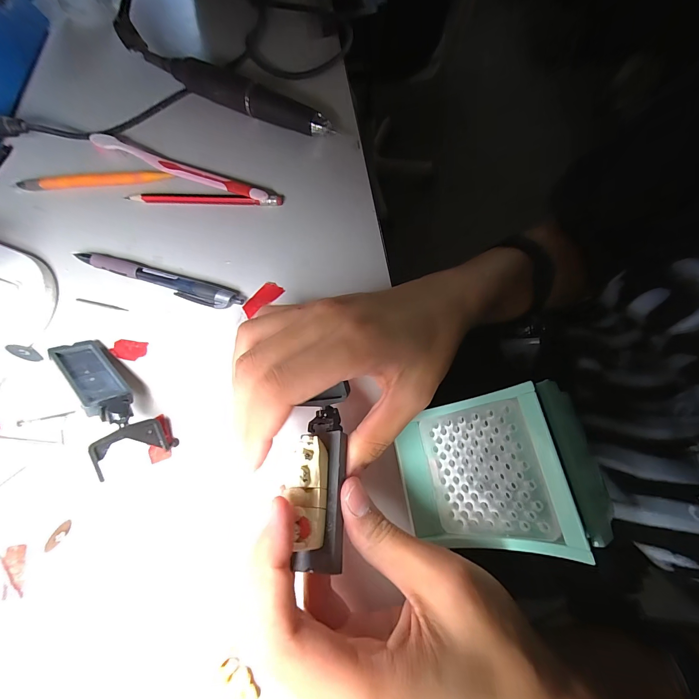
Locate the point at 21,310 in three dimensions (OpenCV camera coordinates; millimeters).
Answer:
(-246, -29, 242)

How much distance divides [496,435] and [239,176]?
28.4cm

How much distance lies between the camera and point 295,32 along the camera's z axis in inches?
13.67

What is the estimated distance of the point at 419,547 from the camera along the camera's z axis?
0.475 feet

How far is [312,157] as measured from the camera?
292 millimetres

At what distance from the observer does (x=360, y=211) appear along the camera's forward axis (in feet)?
0.881

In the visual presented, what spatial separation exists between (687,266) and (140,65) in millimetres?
498

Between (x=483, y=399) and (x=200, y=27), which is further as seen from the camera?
(x=200, y=27)

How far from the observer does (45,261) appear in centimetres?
26.1

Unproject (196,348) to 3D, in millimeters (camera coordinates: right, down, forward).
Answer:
(-112, -1, 237)

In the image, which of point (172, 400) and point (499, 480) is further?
point (172, 400)

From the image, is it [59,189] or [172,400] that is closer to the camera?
[172,400]

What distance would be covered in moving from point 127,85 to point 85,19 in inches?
4.68

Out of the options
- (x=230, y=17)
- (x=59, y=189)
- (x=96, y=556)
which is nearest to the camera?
(x=96, y=556)

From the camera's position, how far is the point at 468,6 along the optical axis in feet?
2.808

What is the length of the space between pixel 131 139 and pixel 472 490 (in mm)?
402

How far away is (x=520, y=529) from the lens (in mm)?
154

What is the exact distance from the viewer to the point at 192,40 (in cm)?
36.4

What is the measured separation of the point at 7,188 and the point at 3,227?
43 mm

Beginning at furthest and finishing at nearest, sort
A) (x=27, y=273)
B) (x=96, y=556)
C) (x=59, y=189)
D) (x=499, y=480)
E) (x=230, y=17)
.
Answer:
(x=230, y=17) → (x=59, y=189) → (x=27, y=273) → (x=96, y=556) → (x=499, y=480)

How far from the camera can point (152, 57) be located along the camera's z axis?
309 millimetres

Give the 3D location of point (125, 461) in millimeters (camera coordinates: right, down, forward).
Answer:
(-145, 73, 210)

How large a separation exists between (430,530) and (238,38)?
0.511 meters
